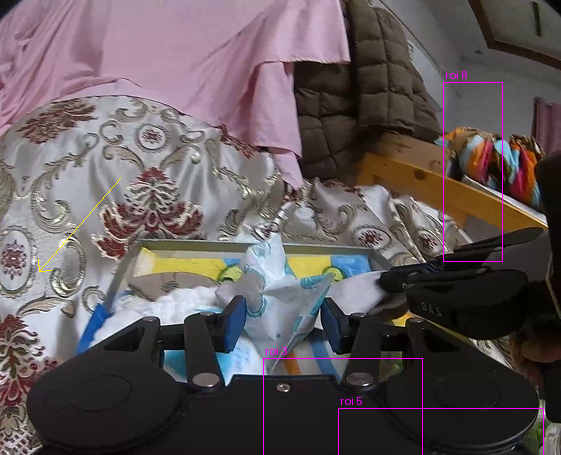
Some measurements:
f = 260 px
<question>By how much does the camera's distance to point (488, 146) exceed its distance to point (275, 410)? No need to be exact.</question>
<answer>0.38 m.</answer>
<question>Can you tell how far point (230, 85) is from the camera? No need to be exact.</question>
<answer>0.69 m.</answer>
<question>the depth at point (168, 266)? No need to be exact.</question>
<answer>0.31 m.</answer>
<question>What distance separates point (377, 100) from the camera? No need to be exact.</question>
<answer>0.53 m.</answer>
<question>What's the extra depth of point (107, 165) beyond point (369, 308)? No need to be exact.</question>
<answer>0.08 m.</answer>
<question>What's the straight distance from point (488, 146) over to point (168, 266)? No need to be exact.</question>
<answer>0.67 m.</answer>
